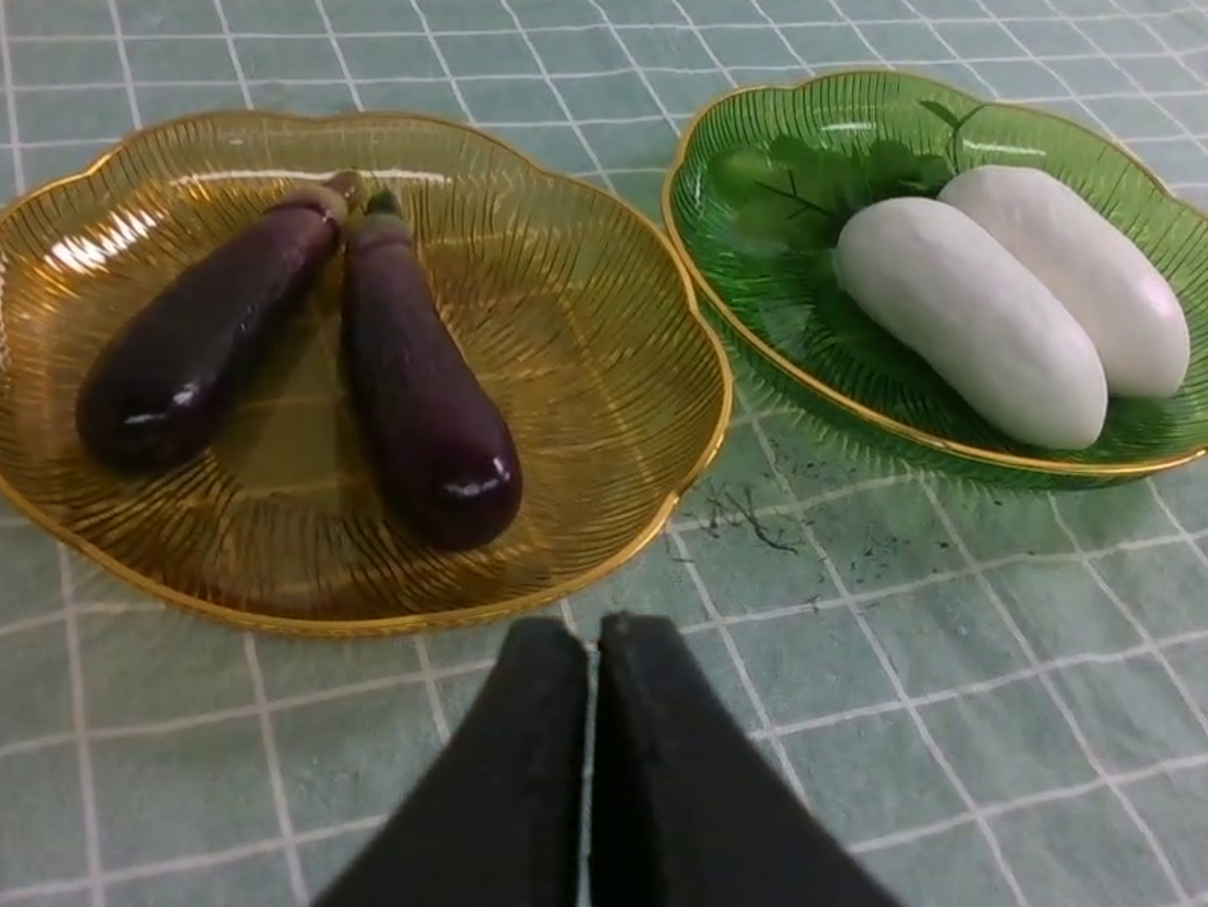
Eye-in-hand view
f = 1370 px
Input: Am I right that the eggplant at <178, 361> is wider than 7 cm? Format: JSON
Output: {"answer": false}
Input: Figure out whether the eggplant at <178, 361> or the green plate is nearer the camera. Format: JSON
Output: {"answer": "eggplant"}
